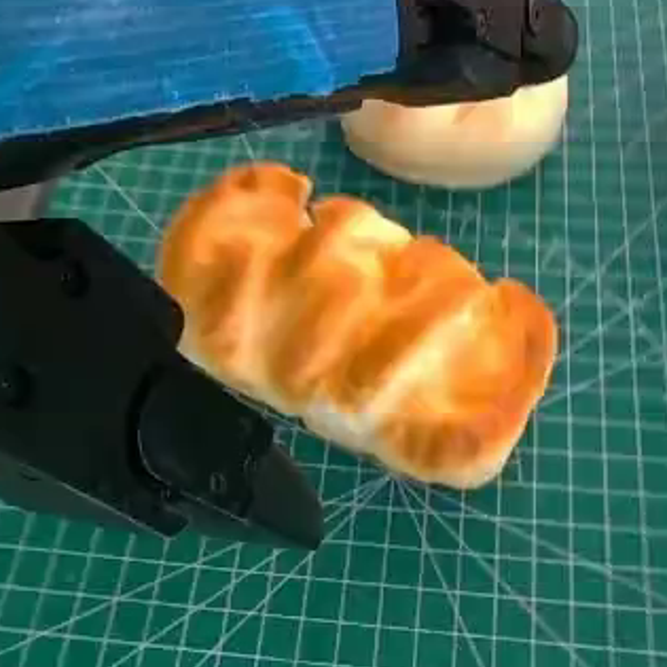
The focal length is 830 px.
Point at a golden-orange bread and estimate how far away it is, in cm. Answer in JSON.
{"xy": [354, 325], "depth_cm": 20.1}
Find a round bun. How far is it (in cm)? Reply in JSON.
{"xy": [485, 145], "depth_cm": 25.5}
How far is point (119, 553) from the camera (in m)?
0.218
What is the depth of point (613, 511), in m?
0.222
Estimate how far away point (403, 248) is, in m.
0.217
